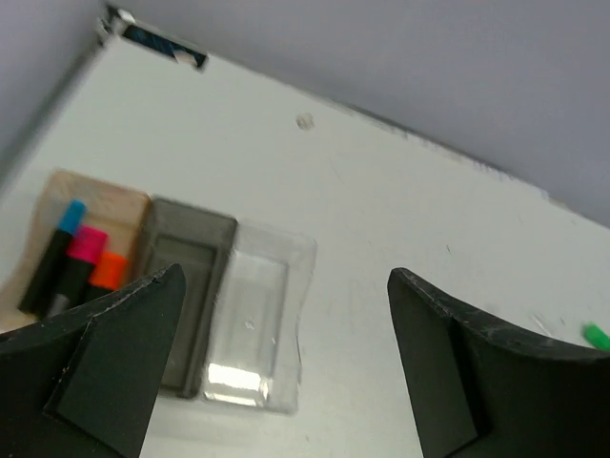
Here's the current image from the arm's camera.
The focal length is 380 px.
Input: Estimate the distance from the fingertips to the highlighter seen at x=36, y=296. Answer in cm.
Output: about 26.4 cm
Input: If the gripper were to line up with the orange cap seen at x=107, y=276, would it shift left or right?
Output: left
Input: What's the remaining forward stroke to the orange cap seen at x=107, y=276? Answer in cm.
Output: about 9.9 cm
